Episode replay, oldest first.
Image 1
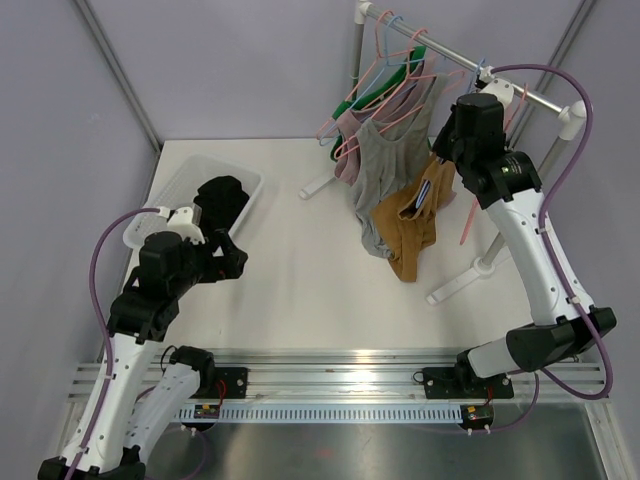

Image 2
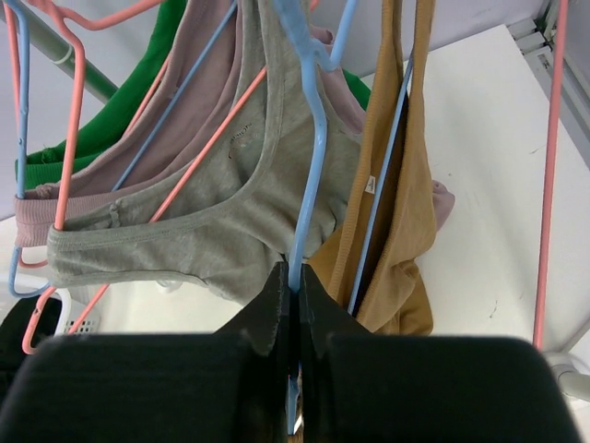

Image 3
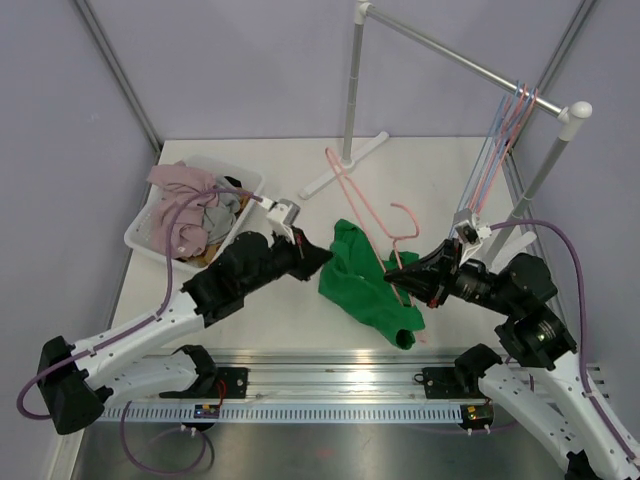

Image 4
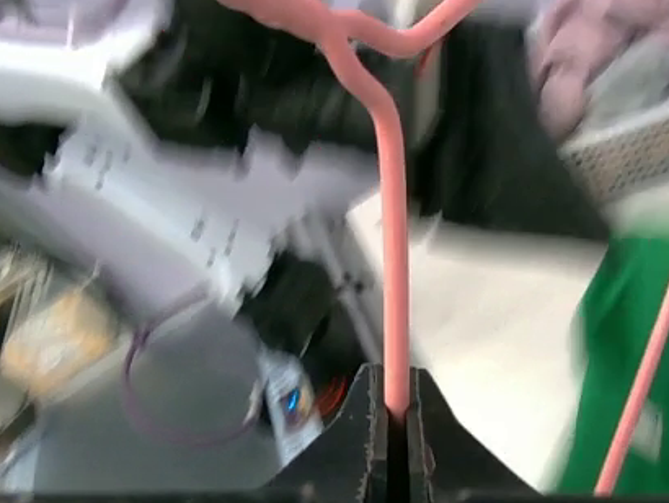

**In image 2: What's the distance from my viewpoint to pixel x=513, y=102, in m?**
0.516 m

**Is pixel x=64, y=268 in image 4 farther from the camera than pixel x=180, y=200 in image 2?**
Yes

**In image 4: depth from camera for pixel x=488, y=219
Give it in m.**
0.286 m

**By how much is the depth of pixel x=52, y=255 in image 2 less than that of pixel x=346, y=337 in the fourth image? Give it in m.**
0.420 m

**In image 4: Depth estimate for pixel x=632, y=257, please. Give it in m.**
0.256 m

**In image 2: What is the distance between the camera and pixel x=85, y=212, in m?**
0.226 m

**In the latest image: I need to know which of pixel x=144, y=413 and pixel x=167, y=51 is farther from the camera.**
Pixel x=144, y=413

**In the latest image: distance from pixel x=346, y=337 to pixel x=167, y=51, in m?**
0.346 m

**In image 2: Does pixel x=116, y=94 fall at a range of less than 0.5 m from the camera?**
Yes

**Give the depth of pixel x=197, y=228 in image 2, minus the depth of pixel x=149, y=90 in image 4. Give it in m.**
-0.063 m

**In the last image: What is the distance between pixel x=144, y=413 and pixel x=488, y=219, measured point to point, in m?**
0.623 m

